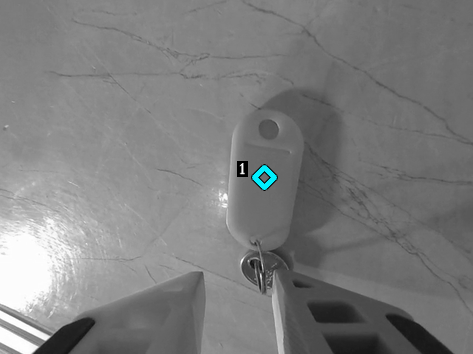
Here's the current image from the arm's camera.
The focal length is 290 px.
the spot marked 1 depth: 9.0cm
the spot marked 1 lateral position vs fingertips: Right by 0.8cm
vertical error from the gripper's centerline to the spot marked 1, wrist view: Up by 3.3cm
